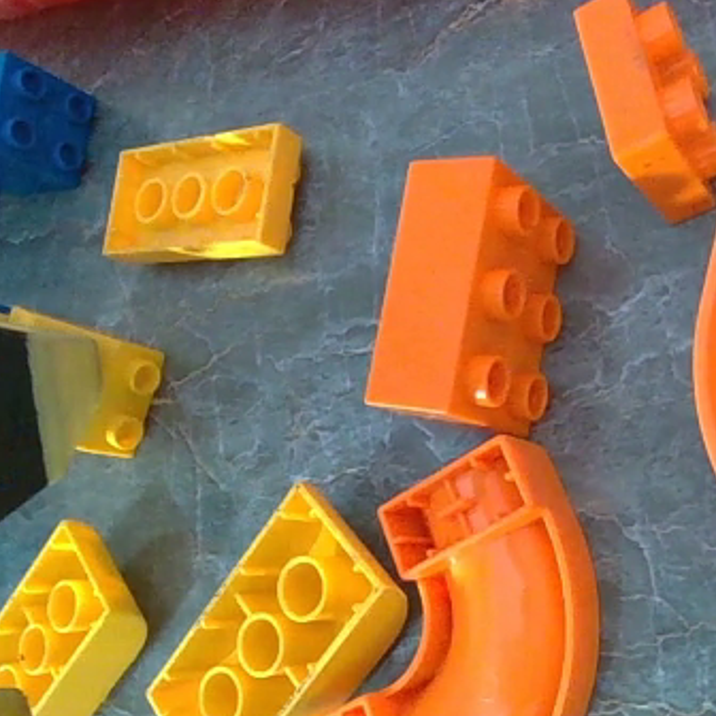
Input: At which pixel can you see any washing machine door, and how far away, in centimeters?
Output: I'd need a view that shows the washing machine door, and this one doesn't.
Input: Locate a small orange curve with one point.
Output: x=478, y=661
